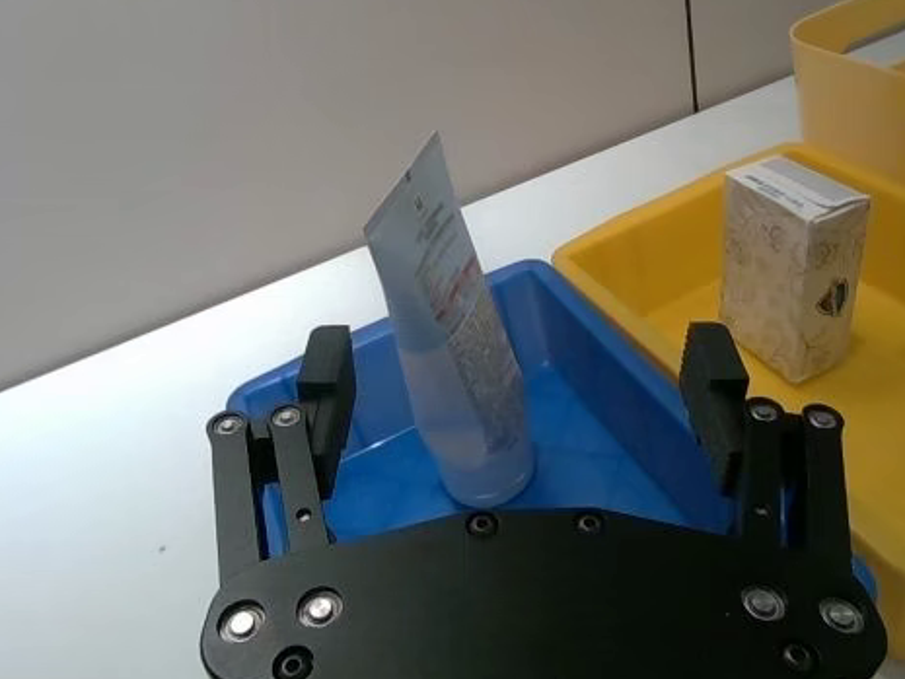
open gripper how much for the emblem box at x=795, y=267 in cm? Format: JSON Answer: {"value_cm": 6.4}
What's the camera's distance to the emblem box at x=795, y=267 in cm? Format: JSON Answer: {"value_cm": 34.4}
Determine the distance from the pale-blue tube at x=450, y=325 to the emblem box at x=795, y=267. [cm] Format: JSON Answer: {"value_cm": 17.1}
